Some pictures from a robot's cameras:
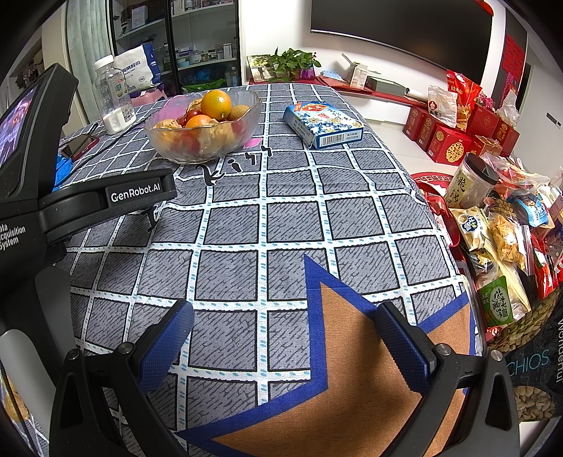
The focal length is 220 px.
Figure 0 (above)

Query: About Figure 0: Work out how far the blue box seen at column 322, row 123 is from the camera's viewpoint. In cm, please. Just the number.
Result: 20.2
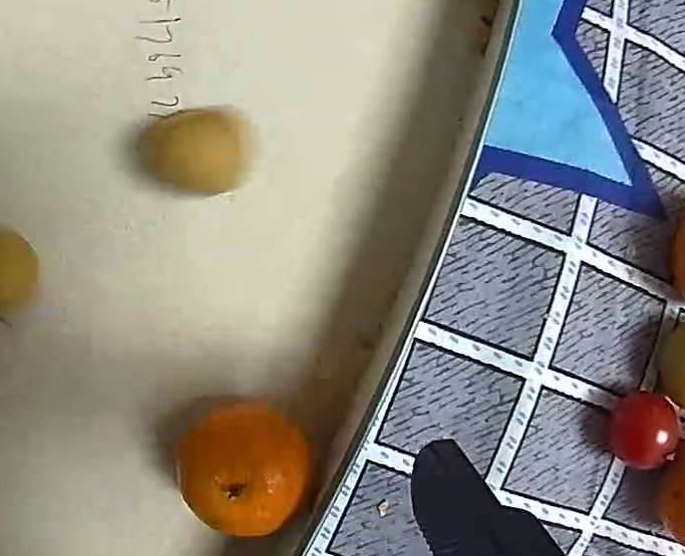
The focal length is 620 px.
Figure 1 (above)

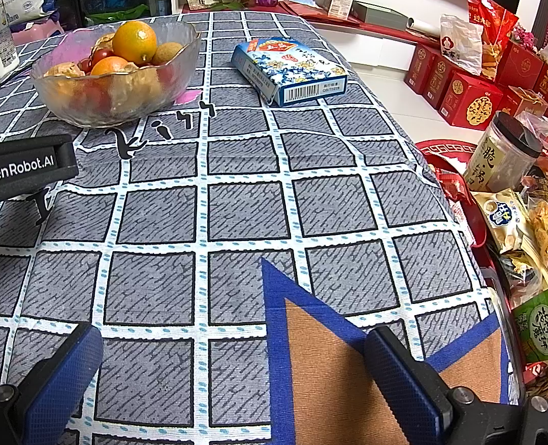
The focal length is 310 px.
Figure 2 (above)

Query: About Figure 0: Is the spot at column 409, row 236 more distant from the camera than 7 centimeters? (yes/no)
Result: yes
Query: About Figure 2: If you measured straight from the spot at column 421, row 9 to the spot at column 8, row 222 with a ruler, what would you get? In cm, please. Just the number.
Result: 224.5
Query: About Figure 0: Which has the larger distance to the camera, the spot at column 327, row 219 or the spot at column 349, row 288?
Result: spot at column 327, row 219
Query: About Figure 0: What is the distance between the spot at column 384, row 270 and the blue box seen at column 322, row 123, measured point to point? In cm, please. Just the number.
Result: 16.2
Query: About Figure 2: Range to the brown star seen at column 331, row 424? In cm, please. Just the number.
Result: 8.9
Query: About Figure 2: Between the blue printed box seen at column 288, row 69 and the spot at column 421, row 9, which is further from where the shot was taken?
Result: spot at column 421, row 9
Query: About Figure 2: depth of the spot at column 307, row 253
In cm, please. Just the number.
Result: 13.0
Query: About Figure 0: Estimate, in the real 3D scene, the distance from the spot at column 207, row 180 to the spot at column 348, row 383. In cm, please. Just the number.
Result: 17.9
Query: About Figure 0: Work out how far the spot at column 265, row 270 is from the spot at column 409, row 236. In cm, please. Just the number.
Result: 9.9
